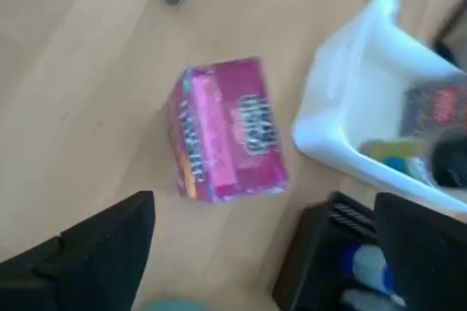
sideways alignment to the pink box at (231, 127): 1.2 cm to the left
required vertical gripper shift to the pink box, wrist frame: 0.4 cm up
